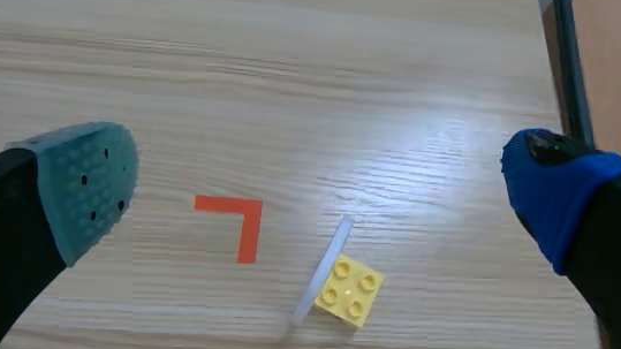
The block measures 2.9 cm across.
